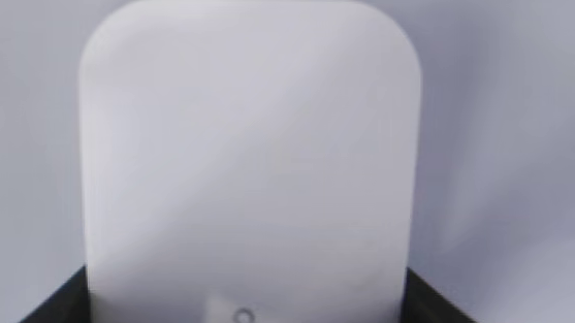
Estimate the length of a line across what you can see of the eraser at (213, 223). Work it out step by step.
Actual span ≈ 6.1 cm
Edge pixels: (85, 223), (410, 223)
Span in pixels = 410 - 85 = 325 px
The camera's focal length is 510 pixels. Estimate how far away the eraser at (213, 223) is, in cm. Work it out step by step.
Distance = focal length × actual span / span in pixels = 510 × 6.1 / 325 = 9.6 cm
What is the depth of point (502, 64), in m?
0.114
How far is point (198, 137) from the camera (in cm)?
9.1
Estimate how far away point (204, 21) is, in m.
0.087
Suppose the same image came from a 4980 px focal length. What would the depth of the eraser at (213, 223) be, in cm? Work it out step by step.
Distance = focal length × actual span / span in pixels = 4980 × 6.1 / 325 = 93.5 cm
